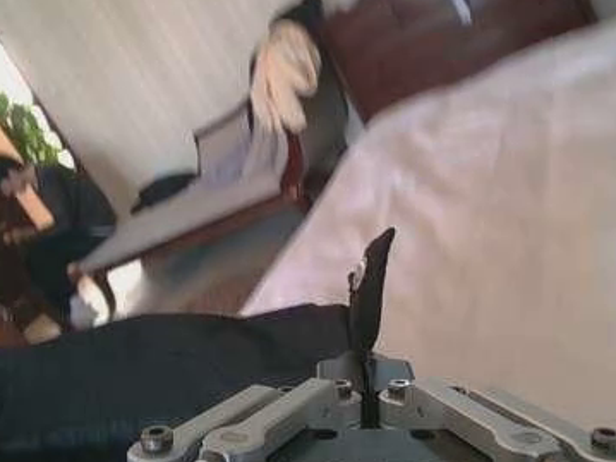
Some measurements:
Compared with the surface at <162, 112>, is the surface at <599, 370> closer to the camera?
Yes.
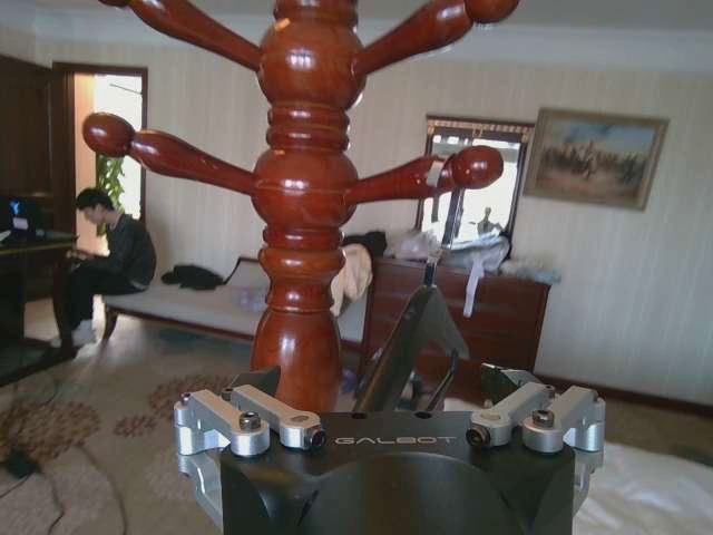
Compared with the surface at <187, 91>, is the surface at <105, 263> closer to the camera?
Yes.
